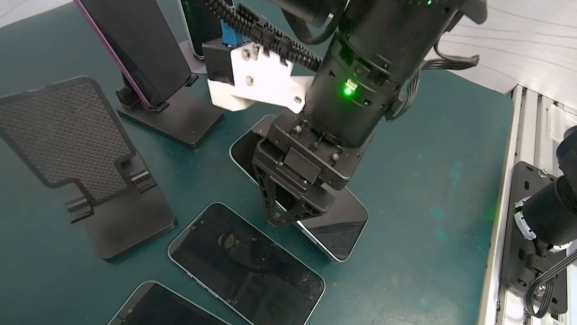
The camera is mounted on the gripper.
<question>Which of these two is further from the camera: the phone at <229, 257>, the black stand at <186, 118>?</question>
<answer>The black stand.</answer>
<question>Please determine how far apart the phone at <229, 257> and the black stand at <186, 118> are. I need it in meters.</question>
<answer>0.187 meters.</answer>
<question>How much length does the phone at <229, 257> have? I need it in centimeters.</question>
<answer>15.0 centimeters.</answer>
